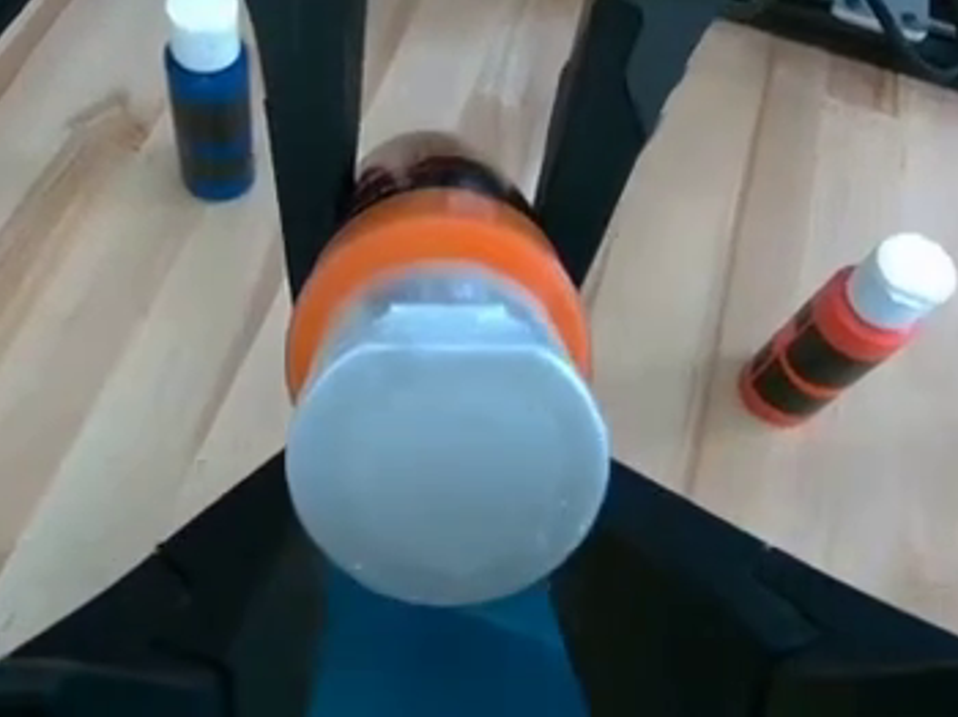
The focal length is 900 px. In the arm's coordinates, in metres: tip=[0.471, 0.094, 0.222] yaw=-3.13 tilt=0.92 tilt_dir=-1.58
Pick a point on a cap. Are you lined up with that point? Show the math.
Cap: at (450, 450)
Where the gripper would land if lowered straight down: (455, 483)
Offset right in the image ~ -0.005 m
Offset up in the image ~ -0.012 m (measured parallel to the ground, though from here the point appears above the landing spot)
Image right, in the arm's axes = (cos(yaw), sin(yaw)) = (cos(-3.13), sin(-3.13)) = (-1.000, -0.012)
Image up, in the arm's axes = (-sin(yaw), cos(yaw)) = (0.012, -1.000)
Move = offset right * image right + offset up * image up = -0.005 * (-1.000, -0.012) + (-0.012) * (0.012, -1.000) = (0.005, 0.012) m
Goal = tip + move = (0.471, 0.094) + (0.005, 0.012) = (0.476, 0.106) m
Distance to move = sqrt(0.005**2 + 0.012**2) = 0.013 m
Lined up (within 0.02 m)? 0.013 < 0.02, so yes
